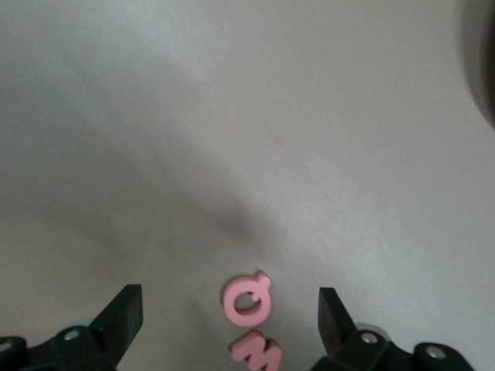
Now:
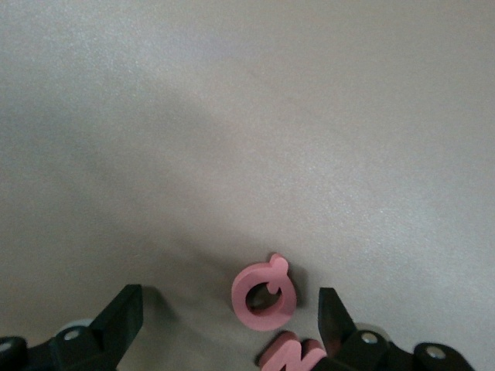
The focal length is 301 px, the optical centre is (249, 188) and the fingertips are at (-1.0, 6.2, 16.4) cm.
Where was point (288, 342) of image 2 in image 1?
[256, 338]
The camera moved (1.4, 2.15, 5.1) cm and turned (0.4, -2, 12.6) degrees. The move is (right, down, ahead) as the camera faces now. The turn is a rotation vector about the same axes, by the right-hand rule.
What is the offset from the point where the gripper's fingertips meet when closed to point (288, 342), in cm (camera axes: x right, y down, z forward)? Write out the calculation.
Match in image 1: (256, 338)
Lens distortion: small, but the shift is too small to rely on once the turn is undone
Depth ≈ 14.7 cm
Right of the camera = (x - centre x) * depth / focal length = (288 - 249) * 14.7 / 301 = 1.9 cm
Down from the camera = (y - centre y) * depth / focal length = (342 - 188) * 14.7 / 301 = 7.5 cm
From the fingertips = (right, down, depth) - fingertips = (1.9, 7.5, 14.7) - (-1.0, 6.2, 16.4) = (2.9, 1.3, -1.7) cm
Would closing now pinch that exact spot? maybe
